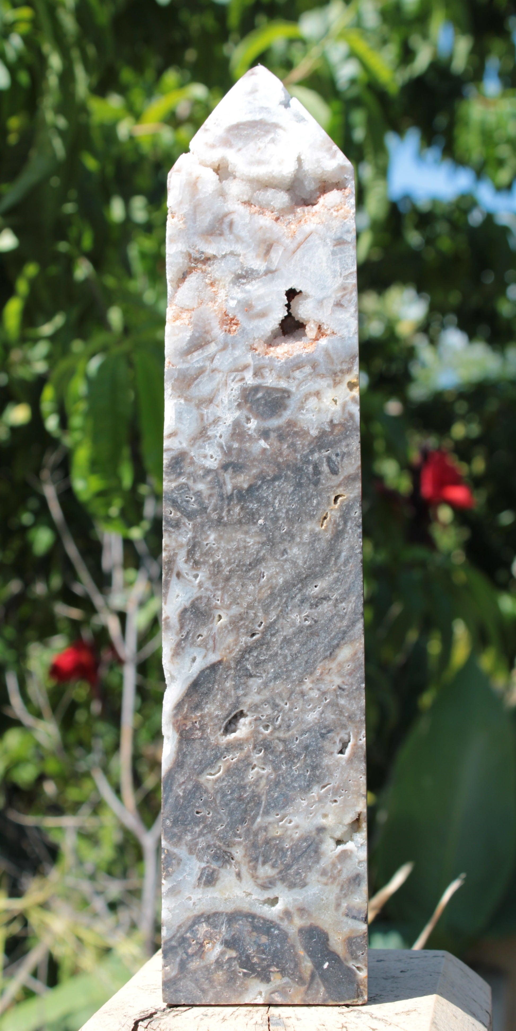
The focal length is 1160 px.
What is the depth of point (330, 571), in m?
0.29
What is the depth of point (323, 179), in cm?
29.4
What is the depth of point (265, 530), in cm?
28.7
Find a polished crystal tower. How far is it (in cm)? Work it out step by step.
Location: (264, 565)
Edge pixels: (257, 74), (264, 998)
Apparent size = √((264 - 257)² + (998 - 74)²) = 924 px
Actual size ≈ 22.8 cm
Distance from the camera = focal length · actual size / apparent size = 1160 · 22.8 / 924 = 28.6 cm
